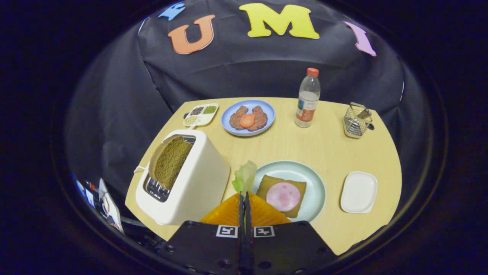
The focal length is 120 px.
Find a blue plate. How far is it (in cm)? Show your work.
Pixel: (249, 103)
Opposite edges: (221, 118), (274, 118)
Apparent size = 274 - 221 = 53 px
Actual size ~ 20.5 cm
Depth = focal length * actual size / apparent size = 120 * 20.5 / 53 = 46.4 cm
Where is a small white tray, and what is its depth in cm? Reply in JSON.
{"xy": [206, 117], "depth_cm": 49.6}
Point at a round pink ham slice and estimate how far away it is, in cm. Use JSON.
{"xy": [283, 193], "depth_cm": 23.4}
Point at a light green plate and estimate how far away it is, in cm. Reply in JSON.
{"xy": [290, 170], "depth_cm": 29.0}
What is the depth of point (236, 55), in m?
0.488
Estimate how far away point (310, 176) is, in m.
0.262
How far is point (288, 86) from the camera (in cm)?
59.1
